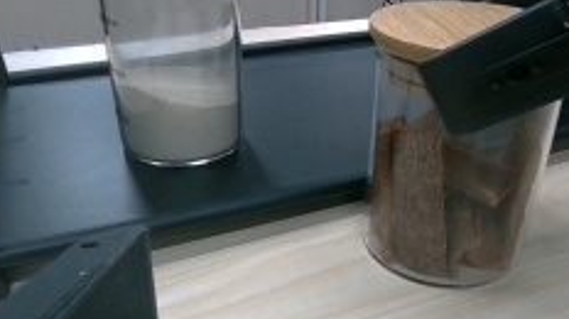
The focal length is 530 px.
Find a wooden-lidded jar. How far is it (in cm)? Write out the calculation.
Pixel: (452, 182)
Edges: (376, 141), (547, 145)
Size in pixels = sqrt((547 - 376)^2 + (145 - 141)^2) = 171 px
Physical size: about 5.7 cm
Depth = focal length * physical size / size in pixels = 530 * 5.7 / 171 = 17.7 cm
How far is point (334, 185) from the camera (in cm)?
23.0
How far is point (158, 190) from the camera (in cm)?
23.1
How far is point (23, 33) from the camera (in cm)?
139.7
